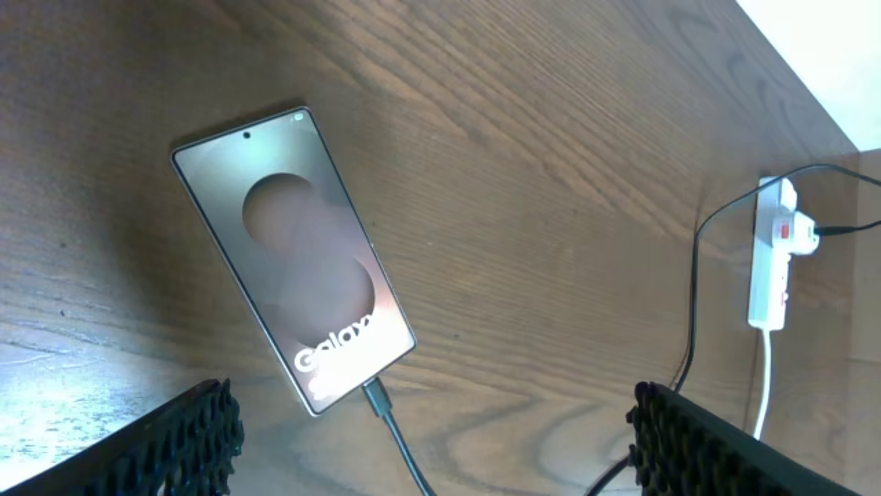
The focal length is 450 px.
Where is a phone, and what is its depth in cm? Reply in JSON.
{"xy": [258, 174], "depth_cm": 24.1}
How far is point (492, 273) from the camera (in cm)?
34.3
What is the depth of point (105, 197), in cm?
20.9
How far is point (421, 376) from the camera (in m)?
0.306
